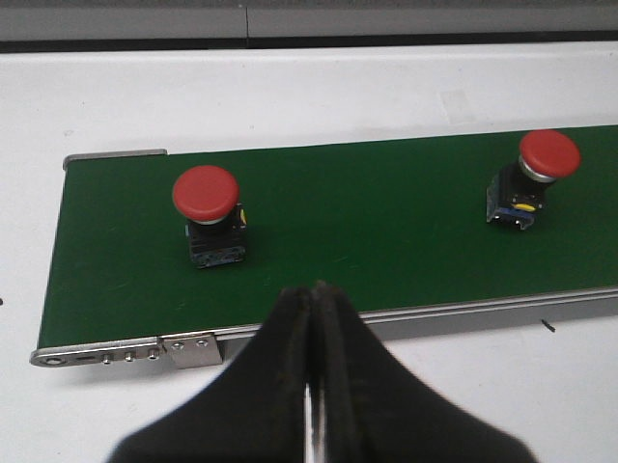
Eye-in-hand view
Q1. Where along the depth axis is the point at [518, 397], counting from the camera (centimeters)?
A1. around 36 centimeters

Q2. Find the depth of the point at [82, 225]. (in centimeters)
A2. around 34 centimeters

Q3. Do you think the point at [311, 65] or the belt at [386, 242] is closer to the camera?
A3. the belt at [386, 242]

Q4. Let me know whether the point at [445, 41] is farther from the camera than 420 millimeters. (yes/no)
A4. yes

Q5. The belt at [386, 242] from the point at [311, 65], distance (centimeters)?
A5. around 28 centimeters

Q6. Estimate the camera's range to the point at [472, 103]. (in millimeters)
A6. around 525 millimeters

